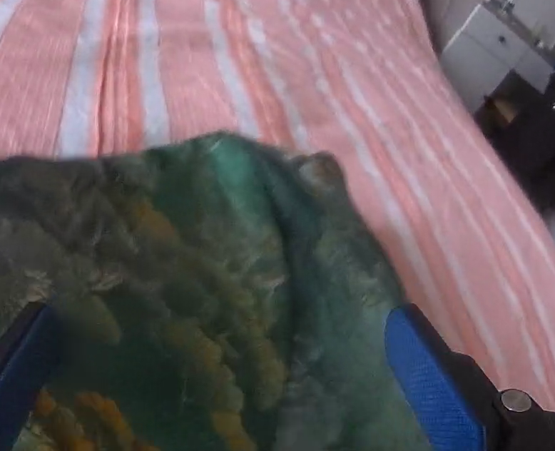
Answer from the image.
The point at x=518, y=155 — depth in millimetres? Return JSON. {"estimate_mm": 1757}
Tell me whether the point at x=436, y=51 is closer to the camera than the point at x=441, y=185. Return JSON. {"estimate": false}
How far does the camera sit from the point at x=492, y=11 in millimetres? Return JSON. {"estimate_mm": 1592}
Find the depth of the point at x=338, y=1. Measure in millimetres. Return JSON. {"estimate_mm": 1154}
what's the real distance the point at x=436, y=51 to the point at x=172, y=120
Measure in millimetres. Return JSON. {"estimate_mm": 1623}
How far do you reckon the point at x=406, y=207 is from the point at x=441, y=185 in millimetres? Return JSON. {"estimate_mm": 156}
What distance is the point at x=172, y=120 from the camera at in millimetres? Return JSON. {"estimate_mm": 459}
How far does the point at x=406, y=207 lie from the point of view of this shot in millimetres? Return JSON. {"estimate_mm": 608}
